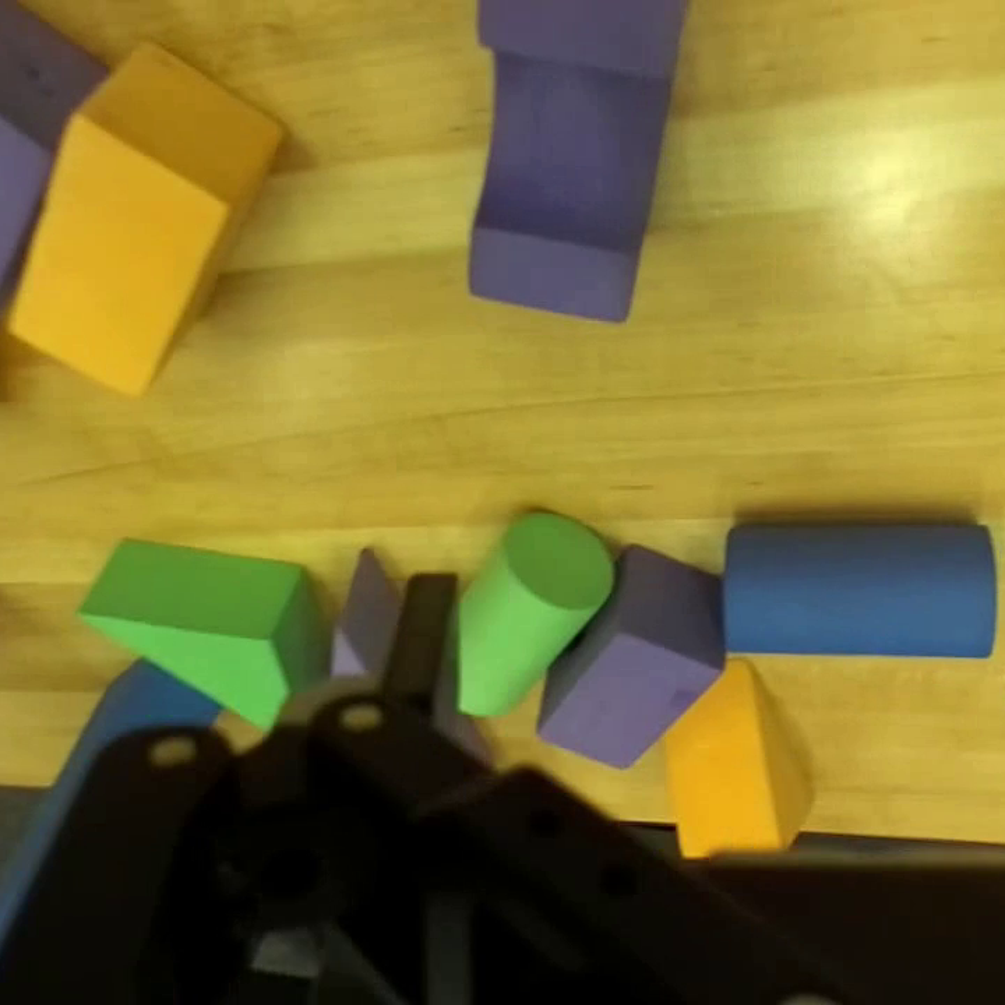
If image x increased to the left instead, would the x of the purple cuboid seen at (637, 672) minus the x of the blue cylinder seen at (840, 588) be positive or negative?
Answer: positive
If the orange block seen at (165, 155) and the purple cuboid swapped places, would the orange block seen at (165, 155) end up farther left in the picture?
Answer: no
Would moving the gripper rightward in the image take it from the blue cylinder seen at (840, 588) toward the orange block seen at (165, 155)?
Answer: no
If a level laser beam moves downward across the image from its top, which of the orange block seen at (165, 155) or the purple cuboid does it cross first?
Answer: the orange block
